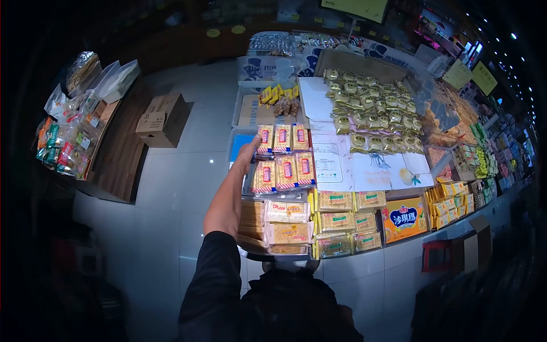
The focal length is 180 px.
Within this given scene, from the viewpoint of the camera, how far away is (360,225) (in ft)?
1.784

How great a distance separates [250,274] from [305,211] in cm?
99.1

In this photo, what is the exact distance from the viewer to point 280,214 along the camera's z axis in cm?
50.8

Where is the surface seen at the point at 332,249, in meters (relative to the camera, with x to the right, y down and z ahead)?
(0.163, 0.261, 0.510)

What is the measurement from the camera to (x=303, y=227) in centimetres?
49.4

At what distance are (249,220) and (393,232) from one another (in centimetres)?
55.8

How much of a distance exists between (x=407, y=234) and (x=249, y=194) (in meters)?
0.670

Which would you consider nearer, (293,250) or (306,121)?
(293,250)

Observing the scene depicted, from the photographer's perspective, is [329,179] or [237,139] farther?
[237,139]

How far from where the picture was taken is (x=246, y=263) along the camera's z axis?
1.167m

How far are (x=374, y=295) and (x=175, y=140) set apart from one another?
7.599 feet

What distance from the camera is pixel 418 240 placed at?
4.027 feet

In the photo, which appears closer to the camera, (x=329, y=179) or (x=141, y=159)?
(x=329, y=179)

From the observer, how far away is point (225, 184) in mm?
435

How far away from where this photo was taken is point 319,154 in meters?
0.572

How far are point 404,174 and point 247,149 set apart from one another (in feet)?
1.943

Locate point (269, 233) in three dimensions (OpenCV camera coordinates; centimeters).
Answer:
(-3.5, 18.4, 47.2)

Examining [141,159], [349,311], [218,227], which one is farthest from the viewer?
[141,159]

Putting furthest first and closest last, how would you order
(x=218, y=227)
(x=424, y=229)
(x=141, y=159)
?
(x=141, y=159), (x=424, y=229), (x=218, y=227)

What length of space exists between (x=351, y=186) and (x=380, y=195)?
10.7cm

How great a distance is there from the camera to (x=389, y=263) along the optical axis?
1.172 meters

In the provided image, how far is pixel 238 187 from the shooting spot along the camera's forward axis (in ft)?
1.479

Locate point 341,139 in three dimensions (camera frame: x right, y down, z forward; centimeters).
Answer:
(21.1, -10.4, 59.8)
